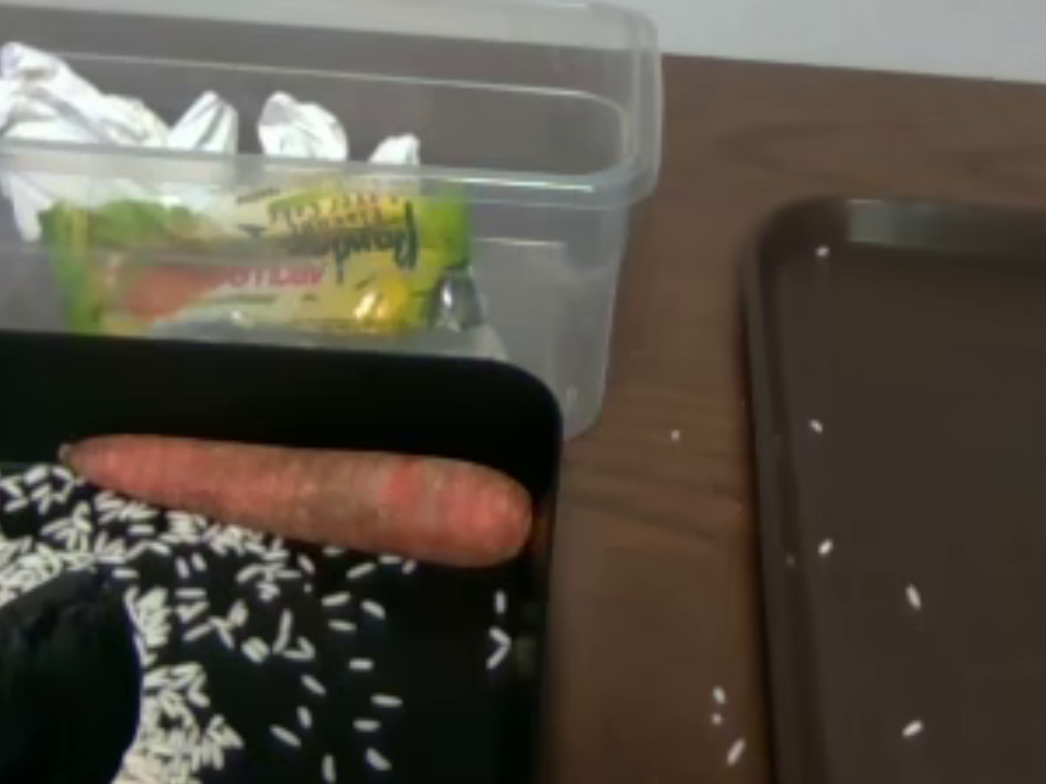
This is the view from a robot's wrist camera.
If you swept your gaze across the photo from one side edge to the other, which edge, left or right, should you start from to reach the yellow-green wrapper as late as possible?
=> right
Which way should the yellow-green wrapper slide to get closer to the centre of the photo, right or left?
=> right
